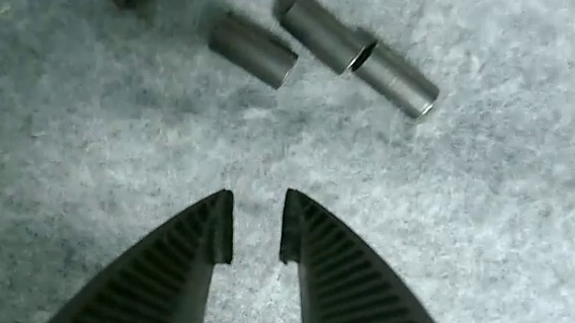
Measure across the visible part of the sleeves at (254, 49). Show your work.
Physical span ≈ 3.7 cm
Edge pixels: (212, 23), (289, 70)
Span in pixels = √((289 − 212)² + (70 − 23)²) = 90 px
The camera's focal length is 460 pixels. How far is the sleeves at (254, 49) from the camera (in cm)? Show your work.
Depth = focal length × physical span ÷ span in pixels = 460 × 3.7 ÷ 90 = 18.9 cm
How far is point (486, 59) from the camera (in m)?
0.205
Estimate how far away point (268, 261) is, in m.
0.200
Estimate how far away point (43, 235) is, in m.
0.191
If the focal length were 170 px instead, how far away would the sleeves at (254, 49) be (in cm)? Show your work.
Depth = focal length × physical span ÷ span in pixels = 170 × 3.7 ÷ 90 = 7.0 cm
